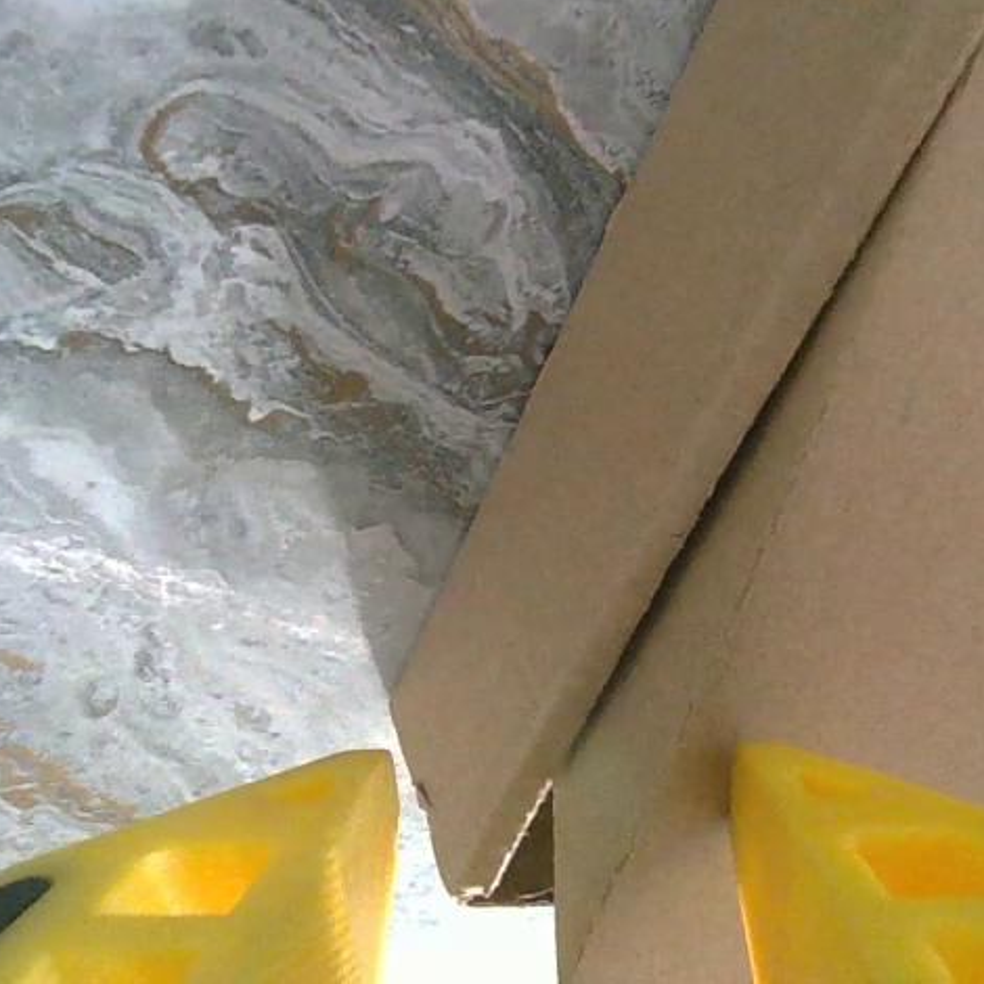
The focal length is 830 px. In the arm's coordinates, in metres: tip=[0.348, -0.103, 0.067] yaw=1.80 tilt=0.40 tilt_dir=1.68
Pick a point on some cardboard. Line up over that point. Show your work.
Cardboard: at (813, 88)
Where the gripper would land: (508, 697)
Offset right in the picture ≈ 0.036 m
Offset up in the picture ≈ 0.071 m
Picture right, in the arm's axes = (cos(yaw), sin(yaw)) = (cos(1.80), sin(1.80)) = (-0.227, 0.974)
Picture up, in the arm's axes = (-sin(yaw), cos(yaw)) = (-0.974, -0.227)
Move = offset right · picture right + offset up · picture up = 0.036 · (-0.227, 0.974) + 0.071 · (-0.974, -0.227) = (-0.077, 0.019) m
New position = tip + move = (0.348, -0.103) + (-0.077, 0.019) = (0.271, -0.084) m
Length of the move = √((-0.077)² + 0.019²) = 0.079 m
Lined up before the move (within 0.02 m)? 0.079 ≥ 0.02, so no
